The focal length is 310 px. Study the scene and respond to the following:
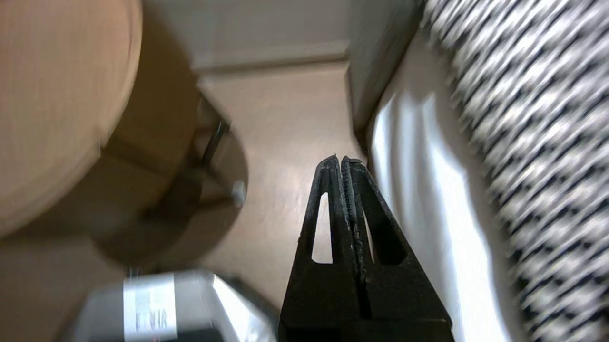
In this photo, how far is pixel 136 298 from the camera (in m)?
0.588

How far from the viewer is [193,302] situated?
575 millimetres

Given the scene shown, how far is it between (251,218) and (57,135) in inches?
22.61

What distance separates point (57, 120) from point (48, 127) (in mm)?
12

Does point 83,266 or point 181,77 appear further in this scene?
point 83,266

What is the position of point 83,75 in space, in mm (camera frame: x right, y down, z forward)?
(-240, -105, 326)

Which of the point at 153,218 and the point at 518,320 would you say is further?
the point at 153,218

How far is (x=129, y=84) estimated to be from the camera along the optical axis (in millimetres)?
317

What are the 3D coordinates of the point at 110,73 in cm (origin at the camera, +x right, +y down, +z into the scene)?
(-20.9, -10.6, 32.4)

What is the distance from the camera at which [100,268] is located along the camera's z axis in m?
0.843

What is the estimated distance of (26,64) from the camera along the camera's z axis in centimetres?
33.5

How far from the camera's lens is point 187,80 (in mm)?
433

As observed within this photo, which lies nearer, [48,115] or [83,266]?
[48,115]

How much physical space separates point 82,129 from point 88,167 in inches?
1.69

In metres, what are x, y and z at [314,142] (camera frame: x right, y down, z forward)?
(0.025, -0.087, 0.899)

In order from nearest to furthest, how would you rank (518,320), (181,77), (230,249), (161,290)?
1. (518,320)
2. (181,77)
3. (161,290)
4. (230,249)

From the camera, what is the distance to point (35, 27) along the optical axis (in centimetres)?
34.4

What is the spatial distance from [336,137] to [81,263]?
80.5cm

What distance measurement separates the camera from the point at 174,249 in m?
0.842

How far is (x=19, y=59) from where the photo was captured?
0.337 meters

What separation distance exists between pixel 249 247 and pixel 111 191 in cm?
51.6

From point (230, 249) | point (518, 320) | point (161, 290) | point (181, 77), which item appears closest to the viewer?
point (518, 320)

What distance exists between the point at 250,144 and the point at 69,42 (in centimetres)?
59.3
